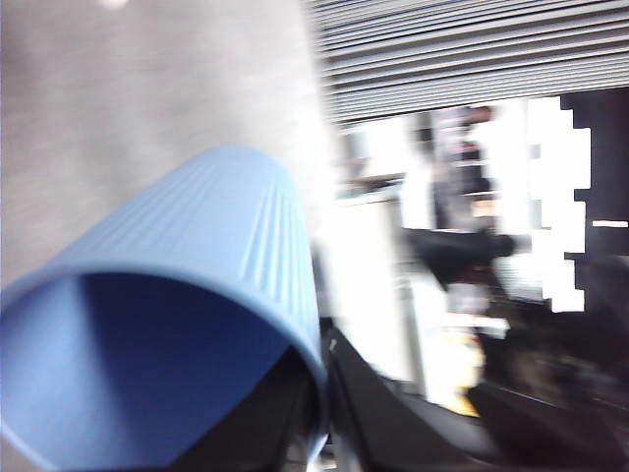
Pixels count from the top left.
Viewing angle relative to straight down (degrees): 70°
